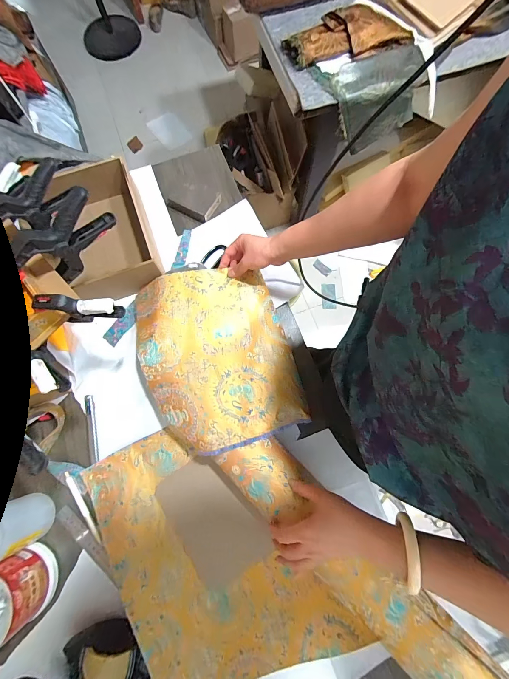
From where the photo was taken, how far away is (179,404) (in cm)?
49.5

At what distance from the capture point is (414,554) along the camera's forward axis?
331 millimetres

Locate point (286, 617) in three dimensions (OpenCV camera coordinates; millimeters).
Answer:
(51, 444, 470)

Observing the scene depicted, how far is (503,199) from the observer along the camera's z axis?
0.502ft

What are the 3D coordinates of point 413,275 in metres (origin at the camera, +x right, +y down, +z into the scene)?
(0.120, -0.049, 0.222)

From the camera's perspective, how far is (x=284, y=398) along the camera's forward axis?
0.529m

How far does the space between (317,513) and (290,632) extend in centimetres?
23.5

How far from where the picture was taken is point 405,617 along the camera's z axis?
1.351 feet

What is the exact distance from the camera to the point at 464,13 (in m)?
0.779

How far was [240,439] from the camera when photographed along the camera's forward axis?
1.571ft

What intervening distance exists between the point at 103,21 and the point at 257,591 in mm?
2953

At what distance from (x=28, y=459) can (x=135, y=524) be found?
218 mm

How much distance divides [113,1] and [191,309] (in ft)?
8.449

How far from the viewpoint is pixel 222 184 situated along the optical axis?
687 millimetres

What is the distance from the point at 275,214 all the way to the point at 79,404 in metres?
1.161

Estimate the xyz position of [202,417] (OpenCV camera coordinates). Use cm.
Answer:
(-8.6, 12.8, 48.5)

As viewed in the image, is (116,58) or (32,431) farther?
(116,58)

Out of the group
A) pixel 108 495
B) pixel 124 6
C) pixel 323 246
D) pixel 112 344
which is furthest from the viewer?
pixel 124 6

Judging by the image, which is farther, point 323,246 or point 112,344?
point 112,344

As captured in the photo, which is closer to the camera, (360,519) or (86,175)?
(360,519)

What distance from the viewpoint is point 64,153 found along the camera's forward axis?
926mm

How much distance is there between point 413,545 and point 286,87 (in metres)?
0.993

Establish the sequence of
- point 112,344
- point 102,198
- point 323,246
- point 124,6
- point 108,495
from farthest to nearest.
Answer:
point 124,6
point 102,198
point 112,344
point 108,495
point 323,246
